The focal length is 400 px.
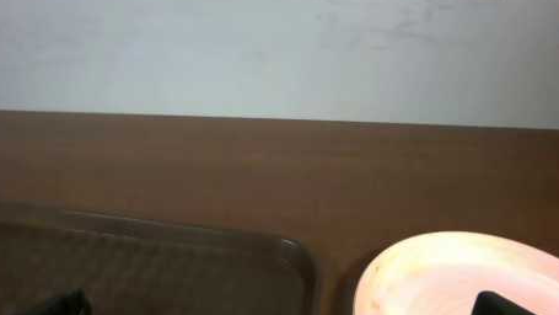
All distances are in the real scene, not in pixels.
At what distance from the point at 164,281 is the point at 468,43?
0.510 metres

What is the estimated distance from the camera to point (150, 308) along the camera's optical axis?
306 mm

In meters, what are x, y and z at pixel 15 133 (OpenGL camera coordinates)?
(-0.394, 0.036, -0.589)

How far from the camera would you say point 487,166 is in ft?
1.692

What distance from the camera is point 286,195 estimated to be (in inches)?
17.76

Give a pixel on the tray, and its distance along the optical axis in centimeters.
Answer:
(109, 288), 32.2 centimeters

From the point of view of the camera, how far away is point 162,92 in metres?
0.633

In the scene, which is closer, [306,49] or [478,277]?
[478,277]

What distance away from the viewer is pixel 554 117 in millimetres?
606

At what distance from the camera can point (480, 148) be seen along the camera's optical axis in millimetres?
562

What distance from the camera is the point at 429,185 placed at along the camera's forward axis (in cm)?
47.4

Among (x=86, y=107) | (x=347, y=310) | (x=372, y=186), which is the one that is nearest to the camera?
(x=347, y=310)

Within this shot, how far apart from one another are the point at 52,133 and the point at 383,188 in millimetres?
480

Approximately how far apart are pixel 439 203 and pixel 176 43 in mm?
428

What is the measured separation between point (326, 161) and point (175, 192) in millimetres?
196

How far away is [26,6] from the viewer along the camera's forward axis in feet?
1.925

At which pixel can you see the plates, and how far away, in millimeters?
[429,300], 309 millimeters

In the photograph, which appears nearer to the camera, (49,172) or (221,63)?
(49,172)

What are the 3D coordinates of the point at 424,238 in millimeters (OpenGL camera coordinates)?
(124, -69, -340)
